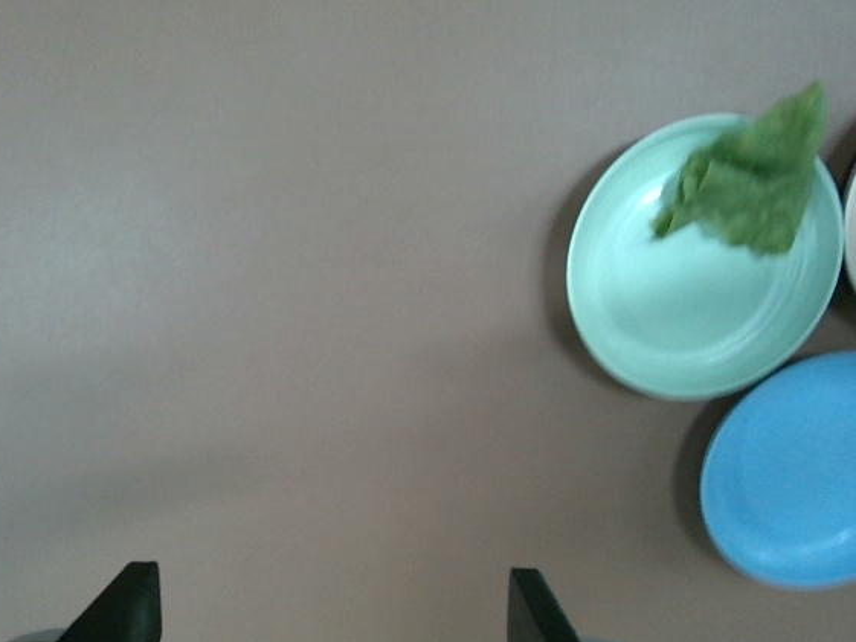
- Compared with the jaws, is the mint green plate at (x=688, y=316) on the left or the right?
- Right
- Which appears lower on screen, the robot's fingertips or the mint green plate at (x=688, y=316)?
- The robot's fingertips
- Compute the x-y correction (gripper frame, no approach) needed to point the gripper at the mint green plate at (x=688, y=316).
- Right 25.2 cm, up 8.0 cm
